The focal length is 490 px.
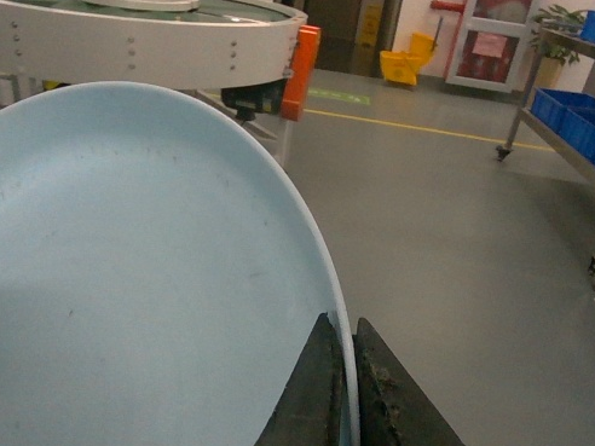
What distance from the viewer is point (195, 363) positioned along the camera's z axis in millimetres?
119

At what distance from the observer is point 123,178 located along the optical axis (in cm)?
14.5

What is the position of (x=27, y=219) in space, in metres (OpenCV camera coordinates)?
(-0.084, -0.001, 0.149)

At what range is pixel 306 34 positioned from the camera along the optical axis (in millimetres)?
2086

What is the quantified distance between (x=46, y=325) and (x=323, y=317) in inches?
3.47

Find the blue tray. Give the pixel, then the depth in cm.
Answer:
[109, 322], 13.1 cm

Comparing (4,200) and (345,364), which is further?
(4,200)

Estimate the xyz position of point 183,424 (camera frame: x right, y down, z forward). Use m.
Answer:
(-0.027, 0.048, 0.114)

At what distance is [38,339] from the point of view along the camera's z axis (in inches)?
5.29

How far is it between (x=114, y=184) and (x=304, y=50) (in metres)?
2.101

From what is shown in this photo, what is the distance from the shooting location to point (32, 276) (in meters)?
0.143

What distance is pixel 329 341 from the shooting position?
86mm

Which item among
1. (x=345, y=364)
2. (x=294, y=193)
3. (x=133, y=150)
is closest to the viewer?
(x=345, y=364)

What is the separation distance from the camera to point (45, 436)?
12.1 cm

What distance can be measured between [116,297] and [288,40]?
2.056m

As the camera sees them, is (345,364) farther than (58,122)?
No

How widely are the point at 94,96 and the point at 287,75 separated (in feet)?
6.712

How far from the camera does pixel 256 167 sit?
12.2 cm
